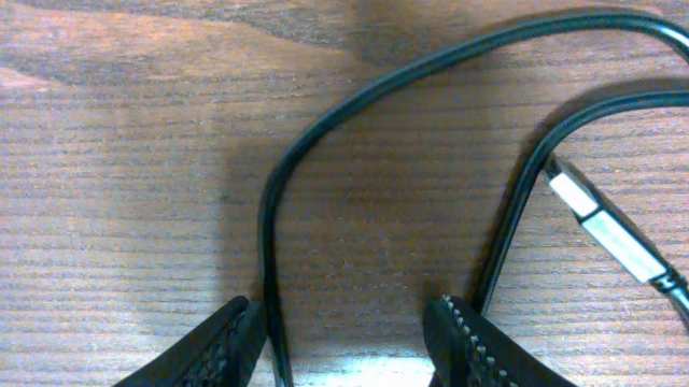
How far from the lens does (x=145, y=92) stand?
9.8 centimetres

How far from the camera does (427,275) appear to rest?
0.321ft

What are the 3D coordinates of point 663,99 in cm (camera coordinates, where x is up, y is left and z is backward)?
(2.5, -8.4, -9.2)

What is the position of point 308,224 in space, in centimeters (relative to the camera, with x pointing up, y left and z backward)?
(-0.8, 1.1, -9.8)

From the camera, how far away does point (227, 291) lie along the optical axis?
3.96 inches

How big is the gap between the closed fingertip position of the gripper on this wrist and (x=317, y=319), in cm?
0.9

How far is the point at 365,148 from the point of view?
0.096 m

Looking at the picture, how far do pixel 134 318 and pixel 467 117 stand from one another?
112 millimetres

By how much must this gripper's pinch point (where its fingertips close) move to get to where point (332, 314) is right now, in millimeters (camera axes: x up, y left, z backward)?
(-1, 3, -4)

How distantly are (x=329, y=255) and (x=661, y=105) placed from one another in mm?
98

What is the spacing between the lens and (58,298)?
0.103 meters

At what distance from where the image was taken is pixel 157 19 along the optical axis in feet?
0.315

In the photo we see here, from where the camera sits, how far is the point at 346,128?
3.78 inches

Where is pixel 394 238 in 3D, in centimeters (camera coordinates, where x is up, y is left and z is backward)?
(-1.2, -1.3, -9.8)

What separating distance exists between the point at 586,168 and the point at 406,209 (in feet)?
0.164

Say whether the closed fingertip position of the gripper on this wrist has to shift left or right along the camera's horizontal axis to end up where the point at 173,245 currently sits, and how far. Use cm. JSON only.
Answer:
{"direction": "left", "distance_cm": 4.9}

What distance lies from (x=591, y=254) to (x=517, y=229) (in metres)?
0.022

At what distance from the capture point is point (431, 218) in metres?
0.097

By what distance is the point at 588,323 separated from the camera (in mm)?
97

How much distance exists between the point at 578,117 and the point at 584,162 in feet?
0.040

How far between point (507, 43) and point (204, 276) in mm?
106
